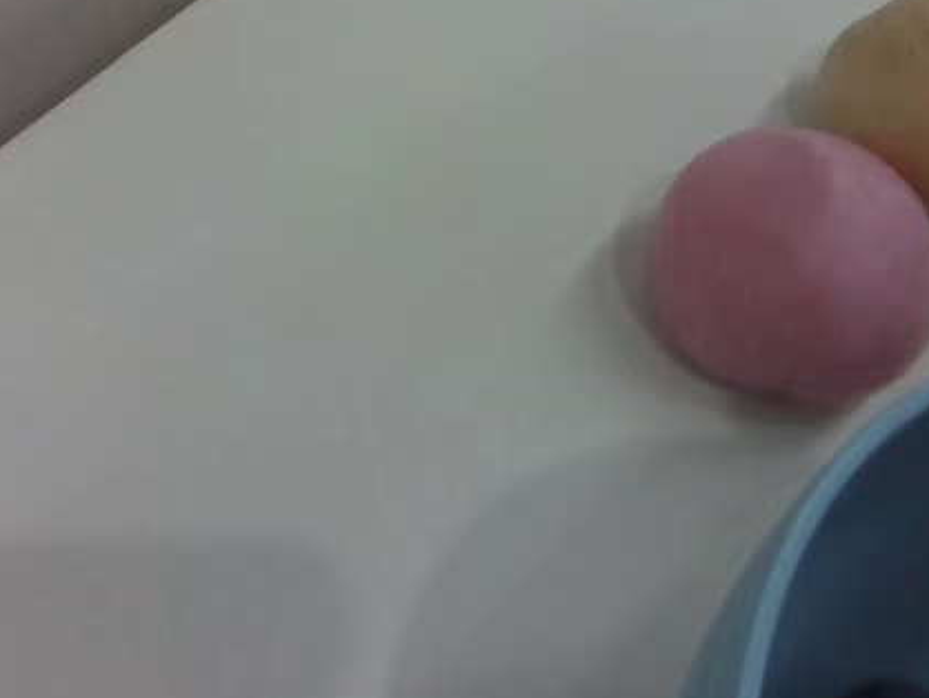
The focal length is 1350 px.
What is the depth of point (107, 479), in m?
0.300
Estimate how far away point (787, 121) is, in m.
0.359
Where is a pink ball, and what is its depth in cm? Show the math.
Pixel: (796, 258)
Endpoints: (770, 395), (825, 134)
Size in pixels = √((825 − 770)² + (395 − 134)²) = 267 px
True size ≈ 5.9 cm
Distance from the camera = focal length × true size / size in pixels = 1350 × 5.9 / 267 = 29.8 cm
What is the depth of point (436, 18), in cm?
38.2
